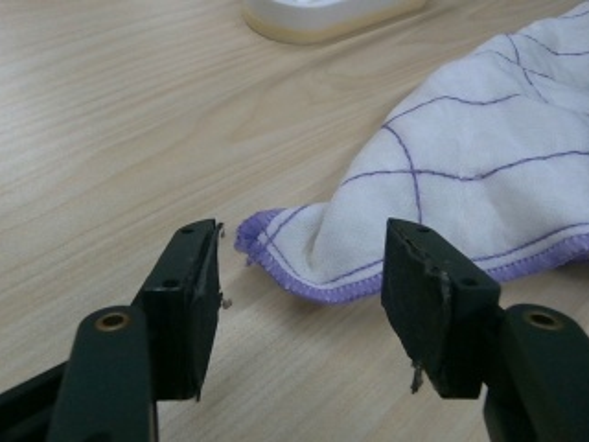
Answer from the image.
Taking depth into account, the point at (394, 48) and the point at (457, 23) are 8 centimetres apart.
The 3D distance between the point at (409, 65) and the point at (582, 238) comes to 16 centimetres.
The distance of the point at (188, 409) from the point at (374, 407) is about 6 centimetres.
